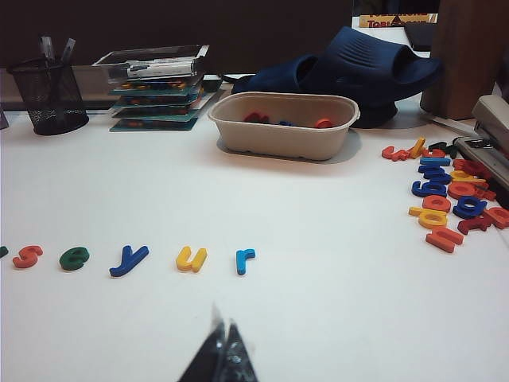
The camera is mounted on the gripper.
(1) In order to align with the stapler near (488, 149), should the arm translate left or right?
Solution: right
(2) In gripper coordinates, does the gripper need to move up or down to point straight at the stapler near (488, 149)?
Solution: Down.
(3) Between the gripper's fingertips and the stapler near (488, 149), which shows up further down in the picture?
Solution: The gripper's fingertips.
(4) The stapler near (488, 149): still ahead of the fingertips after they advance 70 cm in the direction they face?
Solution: No.
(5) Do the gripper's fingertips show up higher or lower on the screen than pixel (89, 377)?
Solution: Higher.
